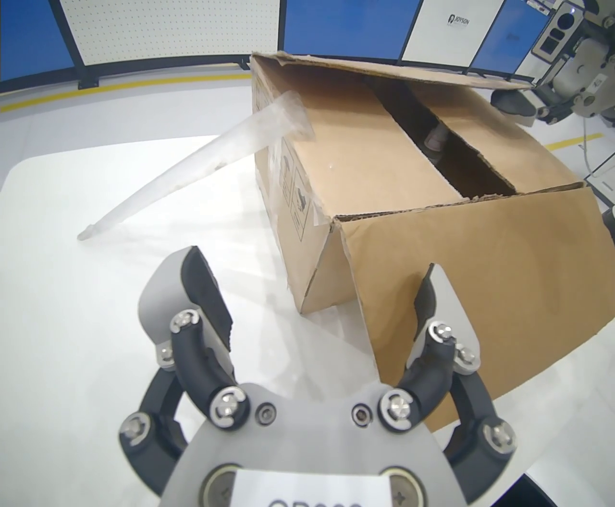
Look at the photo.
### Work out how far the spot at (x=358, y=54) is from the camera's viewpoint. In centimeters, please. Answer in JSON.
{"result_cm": 225.8}

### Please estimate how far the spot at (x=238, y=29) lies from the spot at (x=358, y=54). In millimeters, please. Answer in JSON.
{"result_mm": 1228}

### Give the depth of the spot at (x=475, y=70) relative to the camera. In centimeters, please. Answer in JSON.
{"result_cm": 294.9}

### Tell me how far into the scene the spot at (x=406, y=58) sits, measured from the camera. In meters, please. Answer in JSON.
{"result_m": 2.474}

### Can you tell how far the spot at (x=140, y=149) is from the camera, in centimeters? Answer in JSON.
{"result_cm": 35.7}

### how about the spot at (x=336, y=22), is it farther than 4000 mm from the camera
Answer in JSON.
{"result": false}

